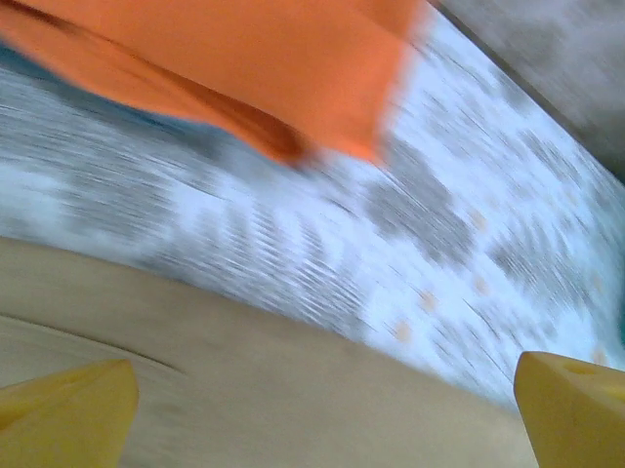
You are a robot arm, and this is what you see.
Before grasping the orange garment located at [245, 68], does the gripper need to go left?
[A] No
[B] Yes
[B]

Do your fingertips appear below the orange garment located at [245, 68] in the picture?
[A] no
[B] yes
[B]

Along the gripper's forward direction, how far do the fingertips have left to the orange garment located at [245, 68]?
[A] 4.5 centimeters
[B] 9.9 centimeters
[B]

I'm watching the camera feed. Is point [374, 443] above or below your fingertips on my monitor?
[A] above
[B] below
[B]

